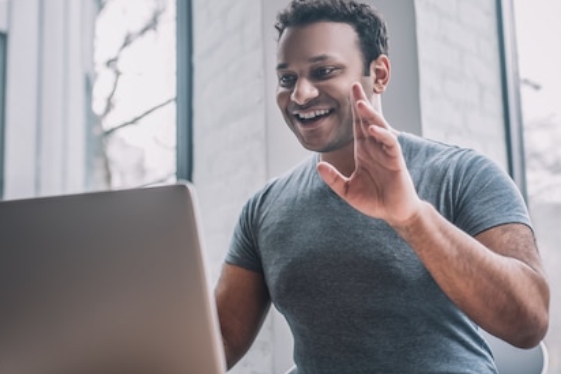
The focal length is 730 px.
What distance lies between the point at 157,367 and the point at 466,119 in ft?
5.29

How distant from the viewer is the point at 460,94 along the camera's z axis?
216 centimetres

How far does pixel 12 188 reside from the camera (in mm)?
2217

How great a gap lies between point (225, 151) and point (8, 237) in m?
1.44

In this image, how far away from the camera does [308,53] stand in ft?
5.00

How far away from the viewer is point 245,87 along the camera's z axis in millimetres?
2220

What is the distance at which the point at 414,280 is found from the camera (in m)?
1.34

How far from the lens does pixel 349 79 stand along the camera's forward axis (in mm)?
1529

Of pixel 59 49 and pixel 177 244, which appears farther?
pixel 59 49

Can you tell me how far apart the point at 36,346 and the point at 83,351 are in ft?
0.30

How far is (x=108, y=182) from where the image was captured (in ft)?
7.81

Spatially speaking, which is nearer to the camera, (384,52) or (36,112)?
(384,52)

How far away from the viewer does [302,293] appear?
4.73 ft

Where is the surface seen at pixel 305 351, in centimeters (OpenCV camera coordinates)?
(5, 32, 144)

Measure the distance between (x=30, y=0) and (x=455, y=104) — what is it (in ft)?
4.39

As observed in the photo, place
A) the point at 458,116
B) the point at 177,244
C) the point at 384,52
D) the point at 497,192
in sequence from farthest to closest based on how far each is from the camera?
the point at 458,116
the point at 384,52
the point at 497,192
the point at 177,244

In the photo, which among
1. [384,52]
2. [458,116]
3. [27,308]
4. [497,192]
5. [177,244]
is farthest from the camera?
[458,116]

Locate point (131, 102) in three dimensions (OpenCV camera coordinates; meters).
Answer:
(-0.49, -0.28, 2.41)

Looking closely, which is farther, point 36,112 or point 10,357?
point 36,112

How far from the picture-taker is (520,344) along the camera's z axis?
3.99ft

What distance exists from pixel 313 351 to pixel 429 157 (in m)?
0.44

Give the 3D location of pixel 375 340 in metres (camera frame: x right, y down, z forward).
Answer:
(0.17, 0.28, 1.34)

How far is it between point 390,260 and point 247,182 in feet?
2.90
